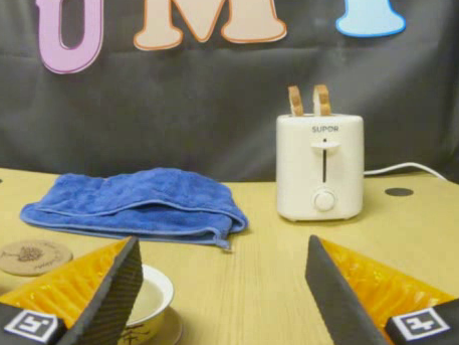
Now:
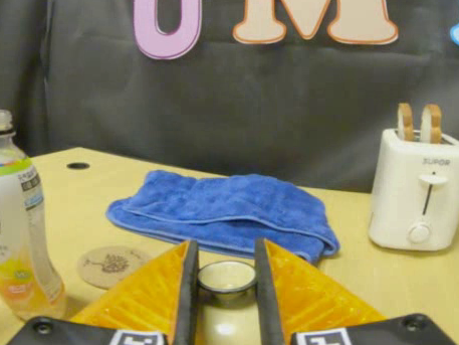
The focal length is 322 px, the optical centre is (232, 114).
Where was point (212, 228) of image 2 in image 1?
[121, 216]
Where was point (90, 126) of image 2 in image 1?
[0, 144]
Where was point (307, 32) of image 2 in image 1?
[202, 36]
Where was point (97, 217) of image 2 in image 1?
[12, 220]
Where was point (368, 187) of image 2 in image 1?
[273, 173]
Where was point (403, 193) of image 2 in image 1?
[300, 164]
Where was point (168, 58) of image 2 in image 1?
[72, 72]
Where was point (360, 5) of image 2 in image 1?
[250, 7]
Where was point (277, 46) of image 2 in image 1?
[175, 51]
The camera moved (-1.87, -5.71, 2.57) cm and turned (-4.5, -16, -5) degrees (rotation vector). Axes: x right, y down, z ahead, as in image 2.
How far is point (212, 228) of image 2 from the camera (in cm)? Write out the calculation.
Same point in image 1: (121, 216)
Lens distortion: too large to triangulate
Depth ≈ 40.2 cm
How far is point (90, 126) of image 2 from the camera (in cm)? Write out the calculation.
Same point in image 1: (0, 144)
Lens distortion: too large to triangulate
Depth ≈ 93.7 cm
